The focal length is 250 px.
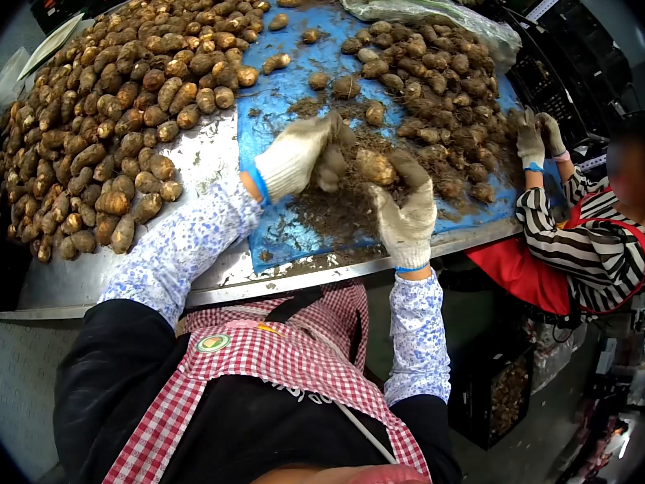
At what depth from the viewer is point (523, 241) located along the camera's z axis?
1.798 feet

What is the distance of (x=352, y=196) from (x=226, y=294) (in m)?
0.246

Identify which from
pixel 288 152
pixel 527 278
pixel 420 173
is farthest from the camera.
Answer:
pixel 527 278

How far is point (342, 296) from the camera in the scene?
60.1 cm

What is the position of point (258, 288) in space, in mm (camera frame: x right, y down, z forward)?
(-93, 67, 351)

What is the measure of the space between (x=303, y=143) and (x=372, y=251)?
213 mm

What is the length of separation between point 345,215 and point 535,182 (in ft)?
1.617

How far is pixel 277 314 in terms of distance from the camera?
0.404 m

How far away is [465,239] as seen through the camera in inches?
17.25

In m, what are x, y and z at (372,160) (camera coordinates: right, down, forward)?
(0.055, -0.090, 0.263)

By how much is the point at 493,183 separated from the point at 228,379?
2.137ft

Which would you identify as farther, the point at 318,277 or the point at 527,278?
the point at 527,278

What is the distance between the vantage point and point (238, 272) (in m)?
0.370

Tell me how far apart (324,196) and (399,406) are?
1.108ft

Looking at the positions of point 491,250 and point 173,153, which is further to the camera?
point 491,250

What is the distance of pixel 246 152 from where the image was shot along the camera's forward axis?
1.295ft

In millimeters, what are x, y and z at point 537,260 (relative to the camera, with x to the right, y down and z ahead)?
(606, 53, 515)

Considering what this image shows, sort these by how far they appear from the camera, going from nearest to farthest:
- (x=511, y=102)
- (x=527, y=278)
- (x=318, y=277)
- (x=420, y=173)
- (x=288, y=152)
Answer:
1. (x=420, y=173)
2. (x=288, y=152)
3. (x=318, y=277)
4. (x=527, y=278)
5. (x=511, y=102)

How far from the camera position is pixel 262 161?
27.1 cm

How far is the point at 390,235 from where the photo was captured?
289mm

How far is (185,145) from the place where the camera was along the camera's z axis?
38.4 centimetres

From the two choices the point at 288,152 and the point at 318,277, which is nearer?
the point at 288,152

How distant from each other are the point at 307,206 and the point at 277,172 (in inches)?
5.24
